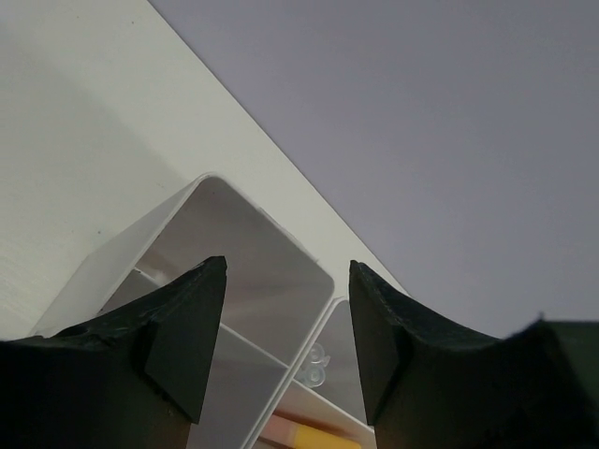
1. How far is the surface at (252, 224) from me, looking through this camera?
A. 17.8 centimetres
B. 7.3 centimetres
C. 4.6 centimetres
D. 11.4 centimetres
A. 17.8 centimetres
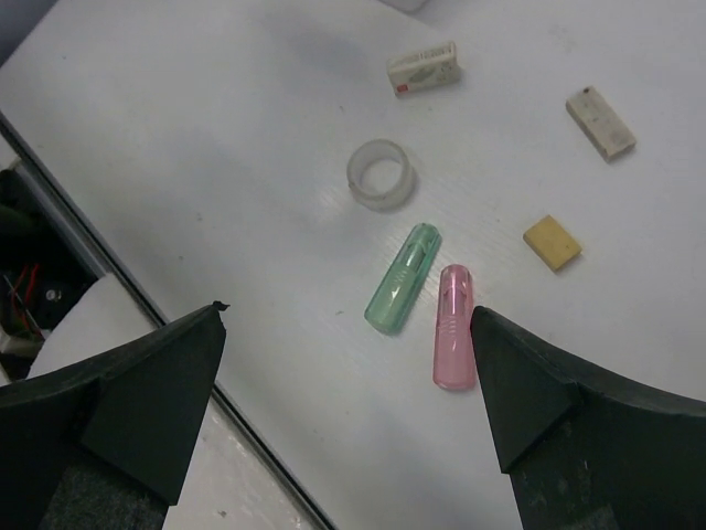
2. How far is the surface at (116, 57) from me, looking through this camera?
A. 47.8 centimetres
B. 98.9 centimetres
A. 47.8 centimetres
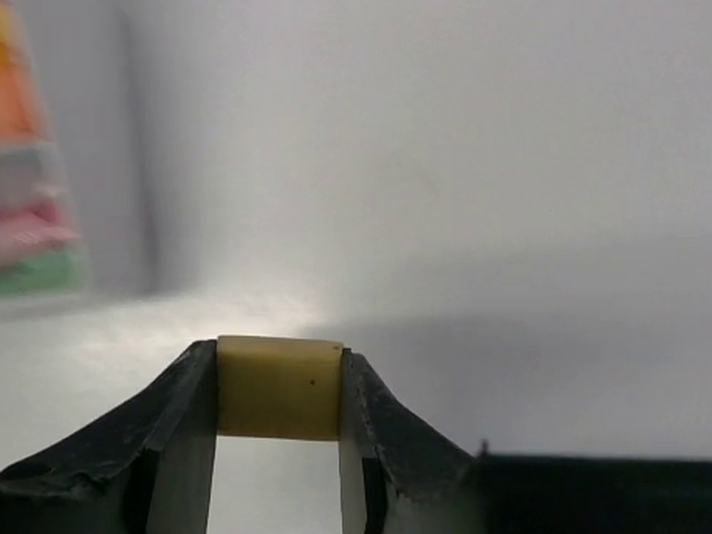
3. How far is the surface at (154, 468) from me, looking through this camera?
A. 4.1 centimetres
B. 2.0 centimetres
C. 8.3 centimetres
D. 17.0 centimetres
C. 8.3 centimetres
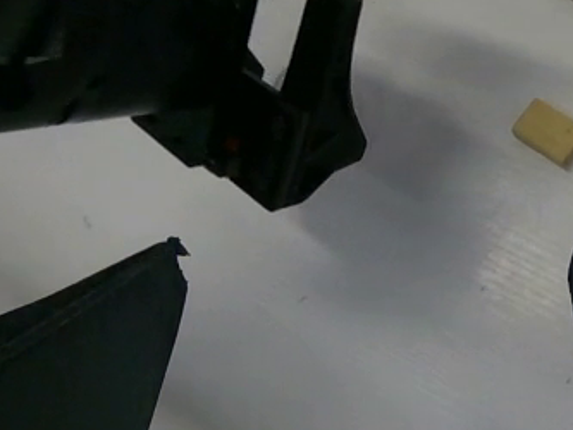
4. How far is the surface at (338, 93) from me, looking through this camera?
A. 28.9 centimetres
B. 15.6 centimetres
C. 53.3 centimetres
A. 28.9 centimetres
